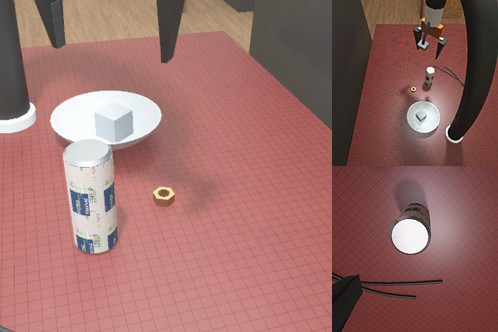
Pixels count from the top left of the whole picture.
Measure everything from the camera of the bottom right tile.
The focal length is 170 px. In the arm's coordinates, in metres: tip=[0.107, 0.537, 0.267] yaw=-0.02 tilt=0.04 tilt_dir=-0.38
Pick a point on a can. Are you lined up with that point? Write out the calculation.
Can: pixel (411, 230)
Where the gripper would land: (432, 213)
Offset right in the picture ~ -0.030 m
Offset up in the picture ~ 0.003 m
Picture right, in the arm's axes = (cos(yaw), sin(yaw)) = (cos(-0.02), sin(-0.02)) = (1.000, -0.020)
Picture up, in the arm's axes = (-sin(yaw), cos(yaw)) = (0.020, 1.000)
Move = offset right * picture right + offset up * picture up = -0.030 * (1.000, -0.020) + 0.003 * (0.020, 1.000) = (-0.030, 0.004) m
New position = tip + move = (0.107, 0.537) + (-0.030, 0.004) = (0.077, 0.541) m
Length of the move = sqrt((-0.030)**2 + 0.004**2) = 0.030 m
Lined up (within 0.02 m)? 0.030 >= 0.02, so no
